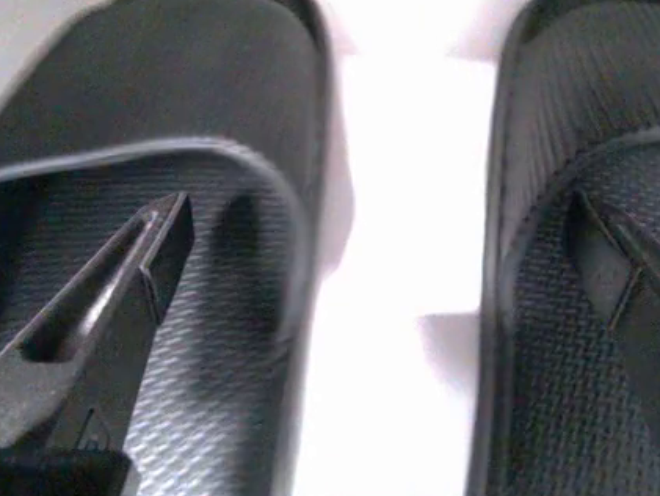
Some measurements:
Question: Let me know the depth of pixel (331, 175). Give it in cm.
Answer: Around 16.8 centimeters

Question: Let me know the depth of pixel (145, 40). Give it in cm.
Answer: Around 15.9 centimeters

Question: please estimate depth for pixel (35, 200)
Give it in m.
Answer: Around 0.158 meters

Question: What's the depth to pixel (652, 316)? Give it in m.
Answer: Around 0.092 meters

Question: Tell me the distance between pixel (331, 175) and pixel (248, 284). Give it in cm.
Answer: Around 4.6 centimeters

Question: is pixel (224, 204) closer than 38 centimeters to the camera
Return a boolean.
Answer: True

